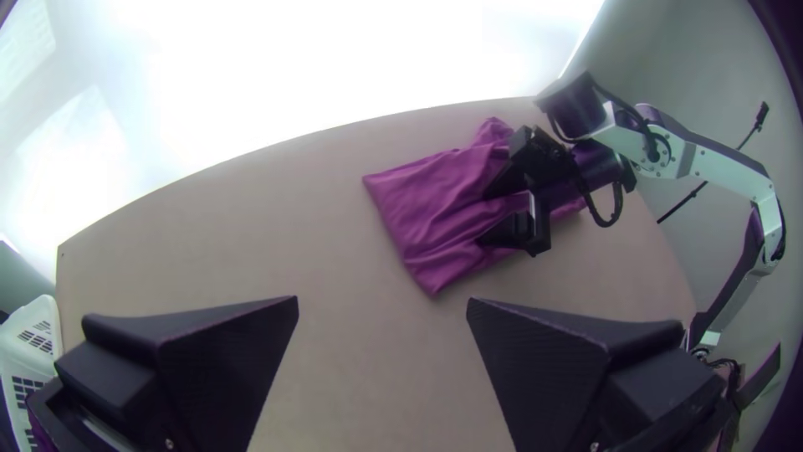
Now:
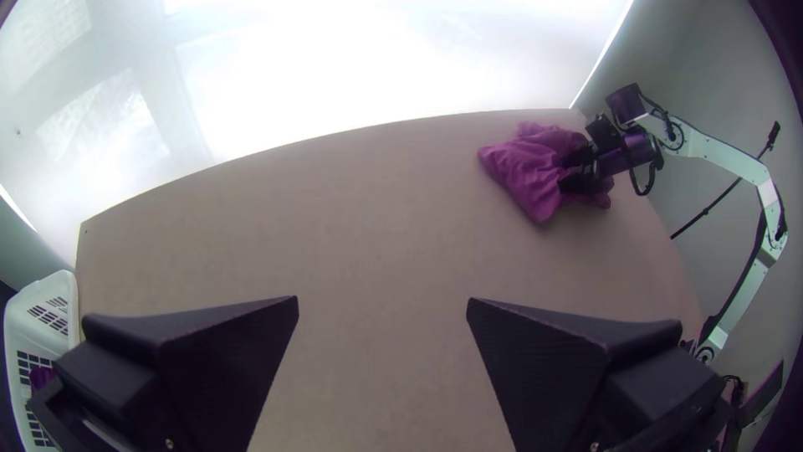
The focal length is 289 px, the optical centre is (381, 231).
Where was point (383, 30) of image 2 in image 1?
[346, 26]
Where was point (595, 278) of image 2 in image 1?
[575, 275]
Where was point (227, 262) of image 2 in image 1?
[190, 279]
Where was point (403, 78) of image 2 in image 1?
[370, 74]
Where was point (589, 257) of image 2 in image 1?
[568, 253]
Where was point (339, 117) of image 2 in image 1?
[305, 118]
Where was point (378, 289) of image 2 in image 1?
[340, 301]
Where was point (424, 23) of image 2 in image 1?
[389, 16]
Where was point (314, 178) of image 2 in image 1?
[273, 187]
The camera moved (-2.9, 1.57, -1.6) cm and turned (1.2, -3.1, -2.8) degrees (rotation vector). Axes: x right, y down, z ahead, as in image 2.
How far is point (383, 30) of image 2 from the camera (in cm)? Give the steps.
Same point in image 1: (346, 26)
Lens distortion: too large to triangulate
Depth ≈ 49.6 cm
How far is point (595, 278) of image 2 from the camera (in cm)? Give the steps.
Same point in image 1: (575, 275)
Lens distortion: too large to triangulate
Depth ≈ 37.4 cm
